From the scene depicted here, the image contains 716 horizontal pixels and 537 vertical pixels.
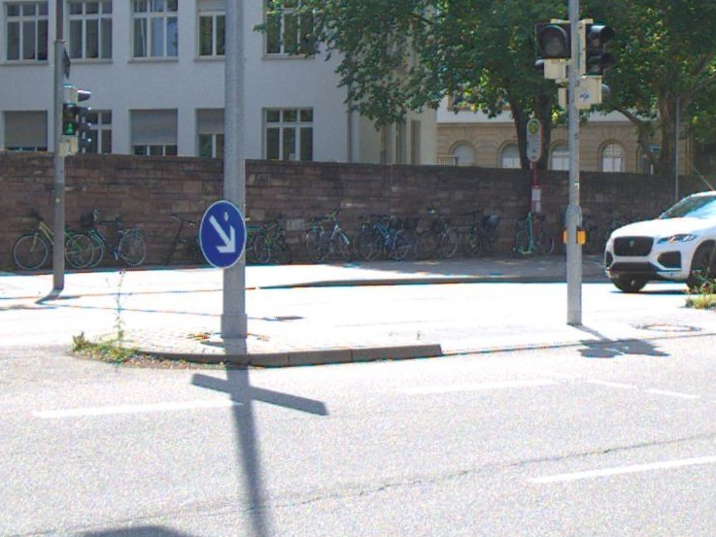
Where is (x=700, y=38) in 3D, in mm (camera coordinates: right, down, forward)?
(8898, -5704, 40435)

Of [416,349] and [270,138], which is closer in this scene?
[416,349]

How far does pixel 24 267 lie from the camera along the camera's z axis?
31387 millimetres

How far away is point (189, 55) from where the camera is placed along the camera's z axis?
1997 inches

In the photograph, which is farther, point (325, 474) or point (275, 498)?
point (325, 474)

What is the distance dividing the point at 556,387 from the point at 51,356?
4497 mm

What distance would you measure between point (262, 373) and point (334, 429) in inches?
118

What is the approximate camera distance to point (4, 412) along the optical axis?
34.4ft

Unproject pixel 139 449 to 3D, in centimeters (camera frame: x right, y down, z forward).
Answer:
(-127, 100, 917)

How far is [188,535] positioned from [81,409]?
3.91 metres

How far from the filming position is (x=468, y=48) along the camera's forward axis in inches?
1558

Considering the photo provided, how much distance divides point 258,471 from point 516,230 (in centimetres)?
3433

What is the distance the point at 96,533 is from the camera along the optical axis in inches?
279

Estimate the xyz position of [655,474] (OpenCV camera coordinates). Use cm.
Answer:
(165, 109, 875)

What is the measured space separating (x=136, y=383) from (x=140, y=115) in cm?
4011

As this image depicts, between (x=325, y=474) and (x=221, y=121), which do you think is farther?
(x=221, y=121)

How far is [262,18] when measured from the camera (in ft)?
164

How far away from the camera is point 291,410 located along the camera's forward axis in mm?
10938

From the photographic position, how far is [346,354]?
13730mm

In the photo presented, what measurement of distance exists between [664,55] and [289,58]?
12.0 meters

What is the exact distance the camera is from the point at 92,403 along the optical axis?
11094mm

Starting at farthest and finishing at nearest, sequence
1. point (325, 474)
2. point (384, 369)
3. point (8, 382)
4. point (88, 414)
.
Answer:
point (384, 369), point (8, 382), point (88, 414), point (325, 474)

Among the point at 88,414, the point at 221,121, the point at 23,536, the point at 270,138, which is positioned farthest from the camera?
the point at 270,138
